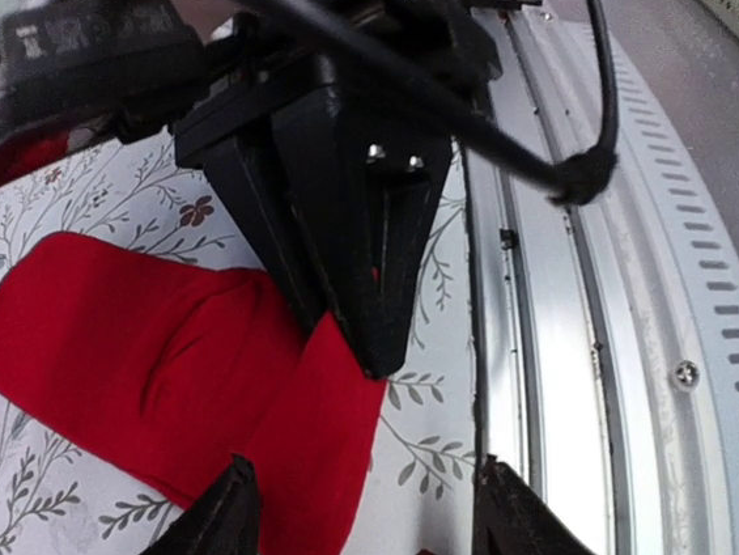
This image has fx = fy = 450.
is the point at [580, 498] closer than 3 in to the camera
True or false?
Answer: false
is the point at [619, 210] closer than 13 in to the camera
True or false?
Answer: true
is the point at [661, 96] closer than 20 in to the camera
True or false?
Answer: true
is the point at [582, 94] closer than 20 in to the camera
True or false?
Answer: true
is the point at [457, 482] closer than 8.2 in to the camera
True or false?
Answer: true
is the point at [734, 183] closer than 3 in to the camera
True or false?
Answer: false
